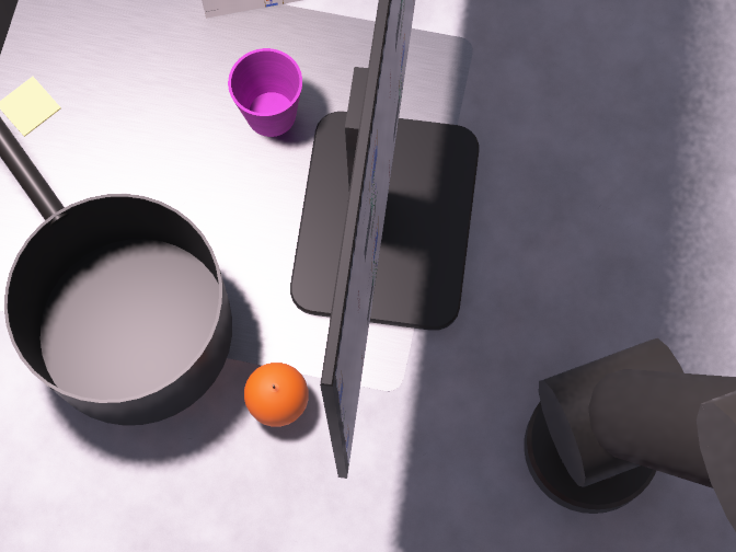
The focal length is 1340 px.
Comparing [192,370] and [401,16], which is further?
[192,370]

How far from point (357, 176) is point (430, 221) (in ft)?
1.59

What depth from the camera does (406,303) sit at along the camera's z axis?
1323 millimetres

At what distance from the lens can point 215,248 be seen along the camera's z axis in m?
1.35

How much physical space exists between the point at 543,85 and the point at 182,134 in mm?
381

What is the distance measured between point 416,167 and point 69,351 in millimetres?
394

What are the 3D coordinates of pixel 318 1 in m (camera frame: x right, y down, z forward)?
(-0.054, -0.295, 1.439)

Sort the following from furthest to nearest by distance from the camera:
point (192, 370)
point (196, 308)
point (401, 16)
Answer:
1. point (196, 308)
2. point (192, 370)
3. point (401, 16)

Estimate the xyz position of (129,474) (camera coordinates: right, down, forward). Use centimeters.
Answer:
(-22.9, 19.1, 128.5)

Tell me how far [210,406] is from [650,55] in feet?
1.92

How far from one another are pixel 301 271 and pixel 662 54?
0.45m

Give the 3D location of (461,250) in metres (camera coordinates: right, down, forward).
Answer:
(0.093, -0.026, 1.340)

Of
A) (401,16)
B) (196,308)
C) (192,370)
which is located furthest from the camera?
(196,308)

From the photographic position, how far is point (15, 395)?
1.31m

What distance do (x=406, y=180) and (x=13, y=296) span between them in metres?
0.41

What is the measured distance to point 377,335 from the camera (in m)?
1.32

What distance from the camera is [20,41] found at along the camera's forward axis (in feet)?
4.68

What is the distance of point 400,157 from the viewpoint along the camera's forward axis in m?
1.37

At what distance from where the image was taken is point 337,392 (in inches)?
34.81

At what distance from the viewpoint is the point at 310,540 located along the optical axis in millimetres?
1264

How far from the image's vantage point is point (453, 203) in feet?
4.45
